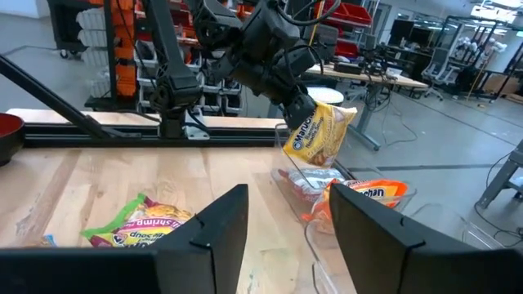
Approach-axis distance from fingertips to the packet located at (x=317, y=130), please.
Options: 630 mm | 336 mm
336 mm
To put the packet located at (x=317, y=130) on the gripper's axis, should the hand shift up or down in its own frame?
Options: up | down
down
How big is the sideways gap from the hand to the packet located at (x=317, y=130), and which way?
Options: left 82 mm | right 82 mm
right 82 mm
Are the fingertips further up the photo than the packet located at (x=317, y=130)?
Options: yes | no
no
